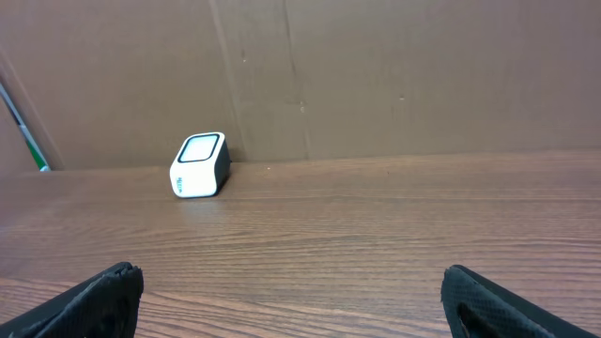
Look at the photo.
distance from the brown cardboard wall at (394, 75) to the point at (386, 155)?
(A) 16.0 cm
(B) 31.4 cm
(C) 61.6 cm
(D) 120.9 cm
A
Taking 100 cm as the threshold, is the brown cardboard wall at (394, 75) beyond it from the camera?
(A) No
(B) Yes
A
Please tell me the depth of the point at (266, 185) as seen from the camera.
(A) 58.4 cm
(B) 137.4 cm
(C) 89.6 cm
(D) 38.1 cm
A
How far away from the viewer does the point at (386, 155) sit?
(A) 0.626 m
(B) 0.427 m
A
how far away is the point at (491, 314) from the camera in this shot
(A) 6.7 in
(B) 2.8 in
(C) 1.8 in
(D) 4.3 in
B
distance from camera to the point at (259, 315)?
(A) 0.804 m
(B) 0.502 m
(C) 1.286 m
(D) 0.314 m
D
